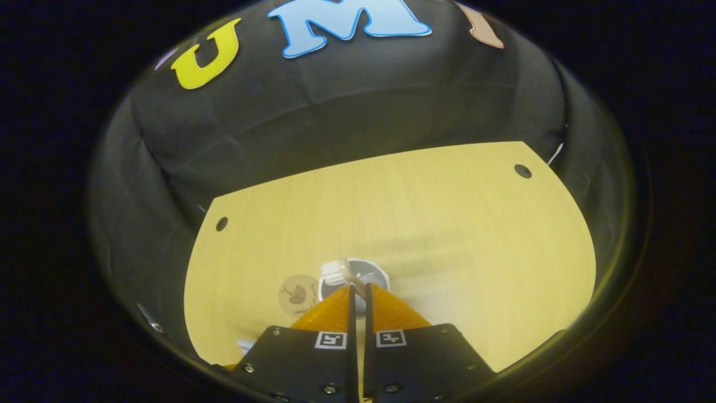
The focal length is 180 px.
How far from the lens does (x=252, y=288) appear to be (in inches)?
11.46

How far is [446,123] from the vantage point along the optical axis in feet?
1.265

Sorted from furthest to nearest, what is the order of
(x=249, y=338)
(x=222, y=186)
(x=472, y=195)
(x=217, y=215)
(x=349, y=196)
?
(x=222, y=186) > (x=217, y=215) > (x=349, y=196) > (x=472, y=195) > (x=249, y=338)

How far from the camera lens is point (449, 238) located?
273 millimetres

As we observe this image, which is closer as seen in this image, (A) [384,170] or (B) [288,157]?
(A) [384,170]

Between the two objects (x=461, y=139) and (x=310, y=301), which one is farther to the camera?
(x=461, y=139)

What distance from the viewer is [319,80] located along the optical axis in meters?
0.302

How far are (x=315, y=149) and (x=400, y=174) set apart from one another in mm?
253

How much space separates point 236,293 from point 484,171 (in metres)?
0.618

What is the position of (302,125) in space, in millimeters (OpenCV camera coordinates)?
(-132, -276, 412)

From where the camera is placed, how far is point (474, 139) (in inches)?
16.56

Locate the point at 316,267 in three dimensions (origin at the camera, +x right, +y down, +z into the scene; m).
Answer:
(-0.060, 0.092, 0.295)

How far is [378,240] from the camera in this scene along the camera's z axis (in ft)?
1.018

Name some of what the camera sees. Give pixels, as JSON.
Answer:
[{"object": "toothbrush", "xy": [339, 271]}]

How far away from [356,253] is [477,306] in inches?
8.70

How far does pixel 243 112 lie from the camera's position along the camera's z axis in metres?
0.357

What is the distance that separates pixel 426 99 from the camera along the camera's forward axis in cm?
33.3

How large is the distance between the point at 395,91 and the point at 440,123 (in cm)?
15.6
